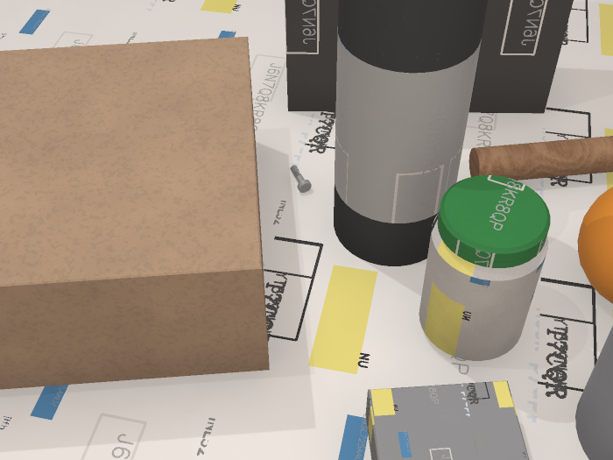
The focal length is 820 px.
Verify: the box at (106, 217) has smaller depth from the camera than the bolt at (302, 182). Return JSON.
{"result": true}
Which of the two, the point at (386, 78) or the point at (546, 259), is further from the camera? Return JSON.
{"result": "point at (546, 259)"}
What's the range from the camera to the jar at (483, 266)? [centimetres] Round it. Return JSON.
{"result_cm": 41}
Is the camera closer to the point at (275, 102) than to the point at (377, 438)? Return JSON.
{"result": false}
